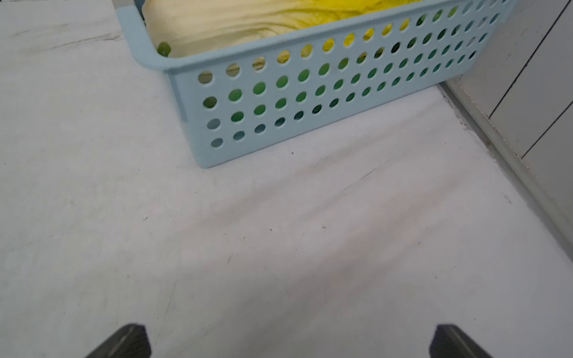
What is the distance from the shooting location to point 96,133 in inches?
9.05

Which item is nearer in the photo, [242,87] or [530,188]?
[242,87]

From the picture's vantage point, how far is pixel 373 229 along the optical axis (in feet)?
0.620

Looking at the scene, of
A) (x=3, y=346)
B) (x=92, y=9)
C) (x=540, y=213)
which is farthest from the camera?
(x=92, y=9)

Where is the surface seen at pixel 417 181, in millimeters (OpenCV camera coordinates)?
(94, 2, 213)

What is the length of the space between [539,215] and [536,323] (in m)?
0.075

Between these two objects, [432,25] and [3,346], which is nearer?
[3,346]

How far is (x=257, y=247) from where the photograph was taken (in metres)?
0.179

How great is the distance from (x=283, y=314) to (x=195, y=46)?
0.542 feet

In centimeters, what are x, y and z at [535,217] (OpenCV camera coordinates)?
(17.0, 2.4, 20.1)

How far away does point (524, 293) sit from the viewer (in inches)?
6.71

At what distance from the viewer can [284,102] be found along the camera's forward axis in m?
0.198

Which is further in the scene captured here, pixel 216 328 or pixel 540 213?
pixel 540 213

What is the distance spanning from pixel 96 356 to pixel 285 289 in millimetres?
100

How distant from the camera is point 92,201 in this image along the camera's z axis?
195mm

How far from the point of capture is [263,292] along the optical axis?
16.4 cm

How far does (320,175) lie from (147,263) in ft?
0.394

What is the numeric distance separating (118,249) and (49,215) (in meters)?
0.053

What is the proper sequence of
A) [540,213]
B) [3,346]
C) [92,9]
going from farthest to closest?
[92,9] → [540,213] → [3,346]

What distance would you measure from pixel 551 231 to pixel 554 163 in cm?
13.4

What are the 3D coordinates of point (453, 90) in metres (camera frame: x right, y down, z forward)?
(0.157, -0.078, 0.275)

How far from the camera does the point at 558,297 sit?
170 mm

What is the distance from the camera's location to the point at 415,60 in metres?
0.238
